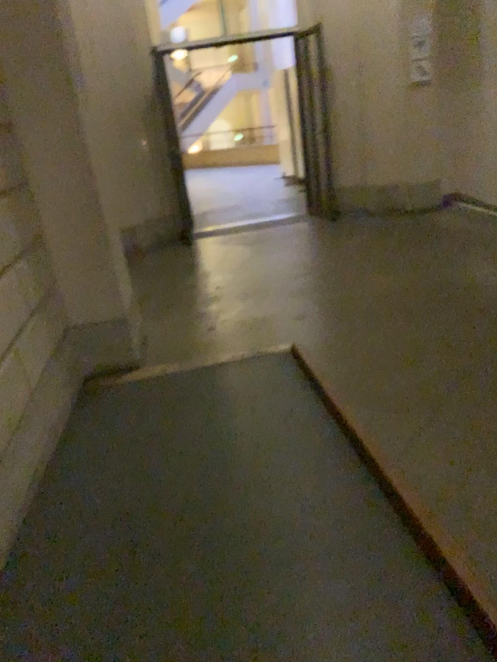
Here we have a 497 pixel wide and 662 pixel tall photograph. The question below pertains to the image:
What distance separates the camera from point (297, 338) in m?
3.52

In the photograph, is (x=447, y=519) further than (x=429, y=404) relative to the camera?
No

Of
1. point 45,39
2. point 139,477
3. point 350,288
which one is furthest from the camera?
point 350,288

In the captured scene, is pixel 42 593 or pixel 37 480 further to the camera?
pixel 37 480

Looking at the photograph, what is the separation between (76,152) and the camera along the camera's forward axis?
2.97m

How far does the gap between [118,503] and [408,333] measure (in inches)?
81.1

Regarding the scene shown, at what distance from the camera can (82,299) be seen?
3237mm

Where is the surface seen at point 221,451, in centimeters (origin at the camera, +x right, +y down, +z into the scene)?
(-11, 48, 225)

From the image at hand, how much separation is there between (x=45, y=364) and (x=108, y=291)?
2.33 feet

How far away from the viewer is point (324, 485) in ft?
6.27

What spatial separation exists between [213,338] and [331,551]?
88.2 inches

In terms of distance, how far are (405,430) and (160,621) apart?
1.37 metres

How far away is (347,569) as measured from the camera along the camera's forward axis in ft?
4.95

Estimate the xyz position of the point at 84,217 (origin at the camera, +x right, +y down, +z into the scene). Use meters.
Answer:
(-0.90, -0.62, 3.09)

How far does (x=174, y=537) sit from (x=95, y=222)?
77.3 inches

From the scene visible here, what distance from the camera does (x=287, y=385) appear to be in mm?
2806

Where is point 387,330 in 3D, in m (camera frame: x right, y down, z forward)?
(0.84, 0.00, 3.44)

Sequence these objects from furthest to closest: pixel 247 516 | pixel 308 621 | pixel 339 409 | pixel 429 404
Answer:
pixel 429 404 > pixel 339 409 > pixel 247 516 > pixel 308 621

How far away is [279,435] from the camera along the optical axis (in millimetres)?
2312

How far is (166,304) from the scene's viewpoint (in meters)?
4.49

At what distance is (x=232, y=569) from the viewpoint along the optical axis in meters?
1.57

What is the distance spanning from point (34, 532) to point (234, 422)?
931 millimetres

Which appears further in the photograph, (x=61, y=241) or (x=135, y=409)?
(x=61, y=241)
